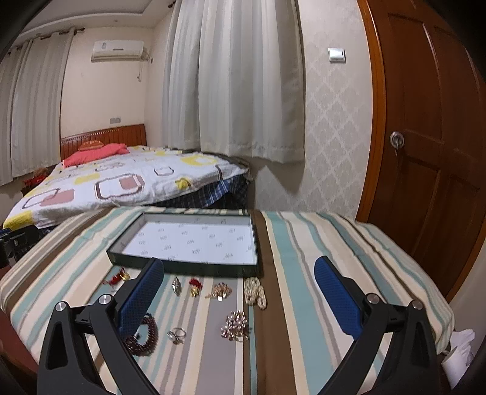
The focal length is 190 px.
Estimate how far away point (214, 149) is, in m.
1.28
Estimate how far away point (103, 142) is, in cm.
204.7
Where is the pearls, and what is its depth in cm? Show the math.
Pixel: (256, 292)
Opposite edges: (243, 295), (265, 292)
Size in pixels = √((265 − 243)² + (295 − 292)²) = 22 px
Real size ≈ 3.7 cm
Distance from the camera = focal length × real size ÷ size in pixels = 190 × 3.7 ÷ 22 = 32.0 cm
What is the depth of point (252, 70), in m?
0.90
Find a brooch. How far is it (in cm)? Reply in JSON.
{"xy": [235, 326], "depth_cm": 24.4}
